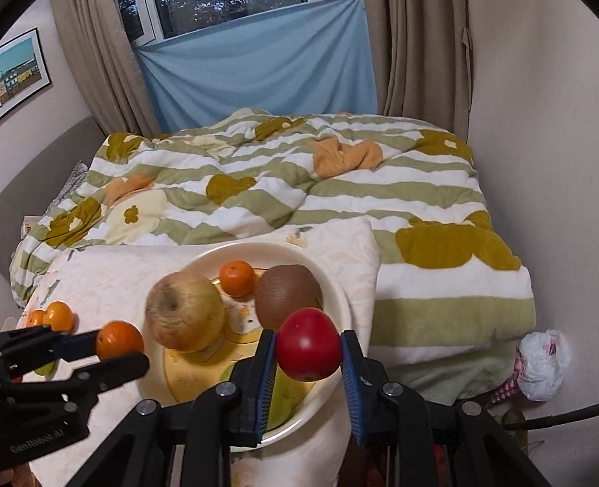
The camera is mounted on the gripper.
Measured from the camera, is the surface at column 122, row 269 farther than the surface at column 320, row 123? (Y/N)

N

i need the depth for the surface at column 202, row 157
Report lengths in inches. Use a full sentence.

The camera is separated from the surface at column 202, row 157 by 35.4 in.

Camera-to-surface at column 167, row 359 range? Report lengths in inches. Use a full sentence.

The distance between the camera and the surface at column 167, row 359 comes out to 8.6 in.

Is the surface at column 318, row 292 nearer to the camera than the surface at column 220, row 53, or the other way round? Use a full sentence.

Comparing the surface at column 220, row 53 with the surface at column 318, row 292, the nearer to the camera is the surface at column 318, row 292.

